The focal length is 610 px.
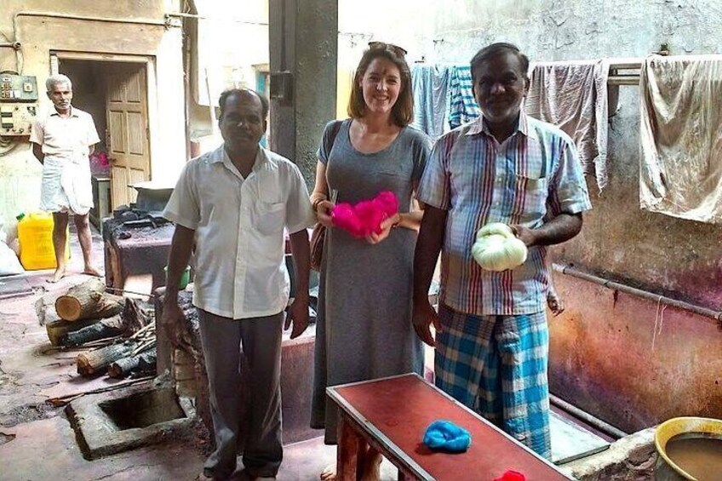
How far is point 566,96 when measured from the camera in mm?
4781

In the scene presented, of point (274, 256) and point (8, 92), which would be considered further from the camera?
point (8, 92)

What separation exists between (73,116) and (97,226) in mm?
4420

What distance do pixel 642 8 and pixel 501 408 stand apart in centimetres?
349

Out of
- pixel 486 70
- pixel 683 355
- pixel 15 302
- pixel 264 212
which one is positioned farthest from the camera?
pixel 15 302

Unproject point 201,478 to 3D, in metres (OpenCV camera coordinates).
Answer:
(-0.87, 1.29, 3.33)

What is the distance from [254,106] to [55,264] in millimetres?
6391

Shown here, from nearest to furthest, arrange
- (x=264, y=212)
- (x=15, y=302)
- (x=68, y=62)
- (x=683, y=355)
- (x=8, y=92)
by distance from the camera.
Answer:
1. (x=264, y=212)
2. (x=683, y=355)
3. (x=15, y=302)
4. (x=8, y=92)
5. (x=68, y=62)

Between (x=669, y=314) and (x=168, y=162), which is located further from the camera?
(x=168, y=162)

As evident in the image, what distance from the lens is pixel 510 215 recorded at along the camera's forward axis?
2.45 meters

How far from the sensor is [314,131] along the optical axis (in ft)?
13.7

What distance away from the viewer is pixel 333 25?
4.08m

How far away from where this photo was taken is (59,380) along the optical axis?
192 inches

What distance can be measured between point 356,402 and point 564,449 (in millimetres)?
2069

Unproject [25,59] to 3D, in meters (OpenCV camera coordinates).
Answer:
(-4.56, -2.47, 8.34)

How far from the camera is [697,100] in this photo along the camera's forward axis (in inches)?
157

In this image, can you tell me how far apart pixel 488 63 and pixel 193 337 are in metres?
2.50

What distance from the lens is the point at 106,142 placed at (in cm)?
1177

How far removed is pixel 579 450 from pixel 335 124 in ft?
8.27

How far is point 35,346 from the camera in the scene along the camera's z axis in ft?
18.3

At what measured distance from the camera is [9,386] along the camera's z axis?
15.6 ft

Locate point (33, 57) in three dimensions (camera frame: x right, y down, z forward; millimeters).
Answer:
(-4486, -2508, 8398)

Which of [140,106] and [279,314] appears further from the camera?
[140,106]
